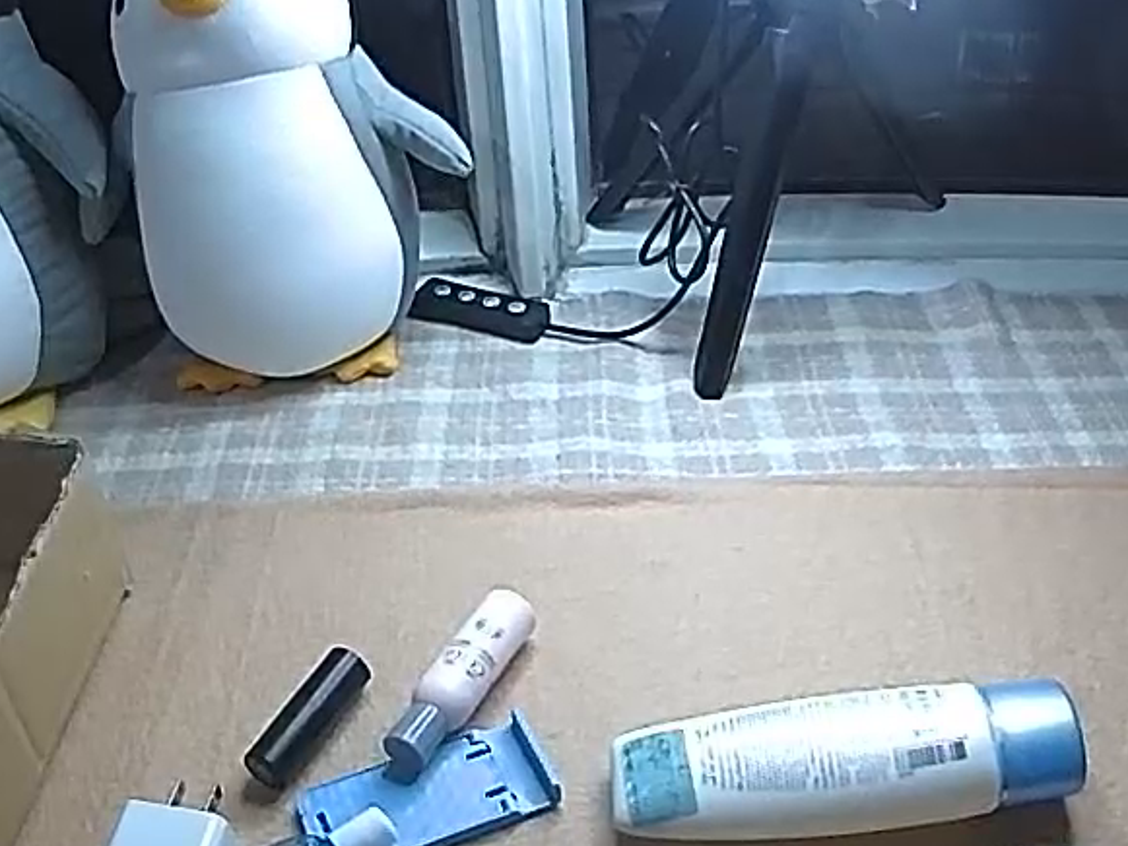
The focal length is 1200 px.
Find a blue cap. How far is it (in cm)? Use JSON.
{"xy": [1041, 738], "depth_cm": 32.7}
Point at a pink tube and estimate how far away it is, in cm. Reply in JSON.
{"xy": [468, 676], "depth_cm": 38.2}
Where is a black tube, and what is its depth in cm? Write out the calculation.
Pixel: (305, 718)
Opposite edges: (249, 792), (359, 654)
Size in the image = √((359 - 249)² + (792 - 654)²) = 176 px
True size ≈ 5.9 cm
Distance from the camera = focal length × true size / size in the image = 1200 × 5.9 / 176 = 40.2 cm
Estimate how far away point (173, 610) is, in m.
0.442
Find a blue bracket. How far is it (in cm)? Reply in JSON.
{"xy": [447, 796], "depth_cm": 36.4}
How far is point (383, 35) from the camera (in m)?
0.561
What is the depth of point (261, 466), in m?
0.506
